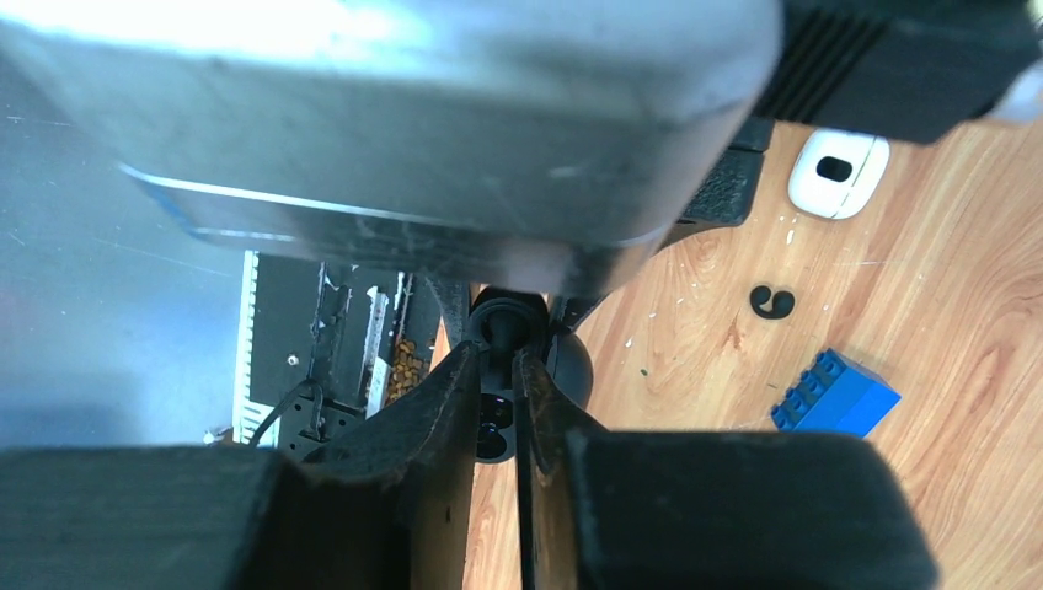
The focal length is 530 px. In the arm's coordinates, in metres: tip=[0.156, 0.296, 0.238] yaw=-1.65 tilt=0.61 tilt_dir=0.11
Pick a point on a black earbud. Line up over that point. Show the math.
Black earbud: at (784, 300)
Where the gripper would land: (553, 228)
Offset right in the image ~ 0.151 m
Offset up in the image ~ -0.043 m
Image right, in the arm's axes = (cos(yaw), sin(yaw)) = (cos(-1.65), sin(-1.65)) = (-0.079, -0.997)
Image up, in the arm's axes = (-sin(yaw), cos(yaw)) = (0.997, -0.079)
Move = offset right * image right + offset up * image up = 0.151 * (-0.079, -0.997) + (-0.043) * (0.997, -0.079) = (-0.055, -0.147) m
Goal = tip + move = (0.156, 0.296) + (-0.055, -0.147) = (0.101, 0.149) m
Distance to move = sqrt((-0.055)**2 + (-0.147)**2) = 0.157 m
Lined up already (within 0.02 m)? 0.157 >= 0.02, so no
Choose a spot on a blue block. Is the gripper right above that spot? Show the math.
Blue block: at (841, 398)
Where the gripper would land: (553, 228)
Offset right in the image ~ 0.184 m
Offset up in the image ~ -0.100 m
Image right, in the arm's axes = (cos(yaw), sin(yaw)) = (cos(-1.65), sin(-1.65)) = (-0.079, -0.997)
Image up, in the arm's axes = (-sin(yaw), cos(yaw)) = (0.997, -0.079)
Move = offset right * image right + offset up * image up = 0.184 * (-0.079, -0.997) + (-0.100) * (0.997, -0.079) = (-0.114, -0.176) m
Goal = tip + move = (0.156, 0.296) + (-0.114, -0.176) = (0.042, 0.120) m
Distance to move = sqrt((-0.114)**2 + (-0.176)**2) = 0.210 m
Lined up (within 0.02 m)? 0.210 >= 0.02, so no
